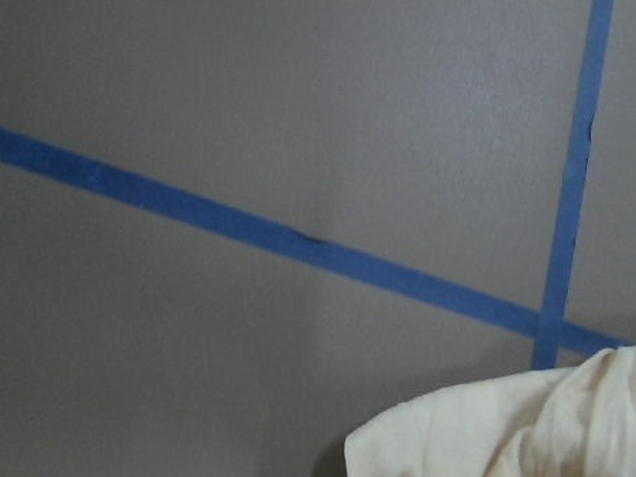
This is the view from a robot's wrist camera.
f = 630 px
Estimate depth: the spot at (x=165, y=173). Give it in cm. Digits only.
20.8
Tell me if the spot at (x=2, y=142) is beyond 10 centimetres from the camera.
yes
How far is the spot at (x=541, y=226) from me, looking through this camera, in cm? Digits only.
23.2
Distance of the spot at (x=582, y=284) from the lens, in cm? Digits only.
23.2
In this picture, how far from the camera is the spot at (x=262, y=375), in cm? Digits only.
20.3
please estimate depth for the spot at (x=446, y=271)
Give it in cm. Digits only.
21.9
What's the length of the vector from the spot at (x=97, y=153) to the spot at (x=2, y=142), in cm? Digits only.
2.8
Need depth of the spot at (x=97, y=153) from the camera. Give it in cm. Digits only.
20.5
